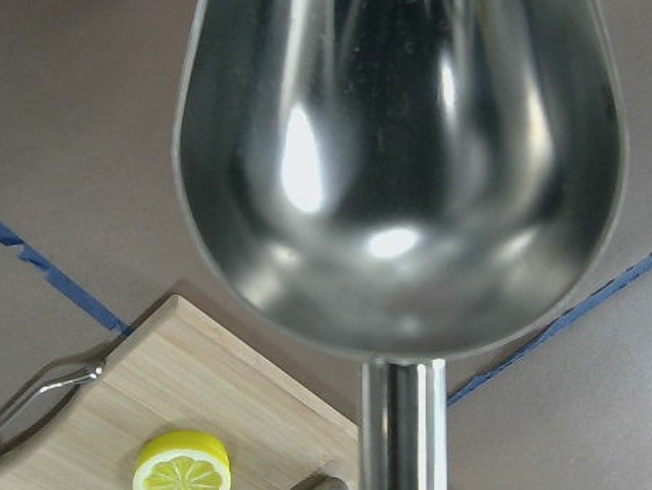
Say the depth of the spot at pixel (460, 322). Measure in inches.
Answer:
4.3 in.
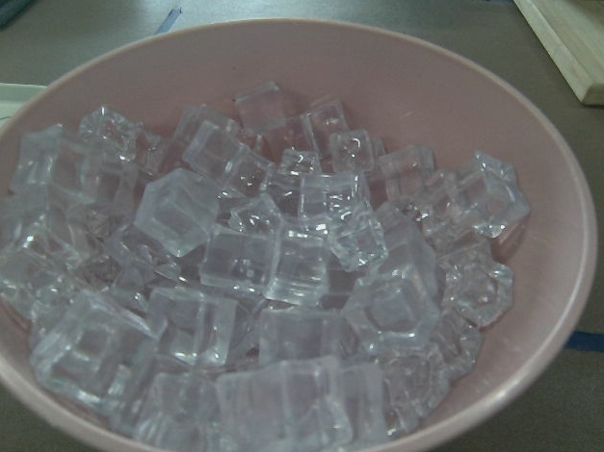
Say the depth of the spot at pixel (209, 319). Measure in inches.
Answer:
6.4 in.
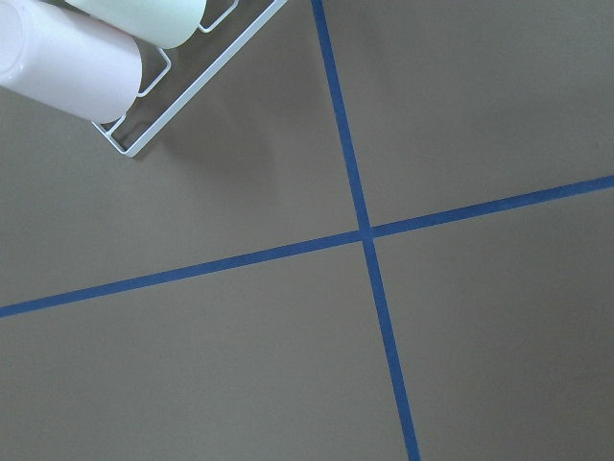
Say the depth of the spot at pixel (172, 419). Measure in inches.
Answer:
15.9 in.
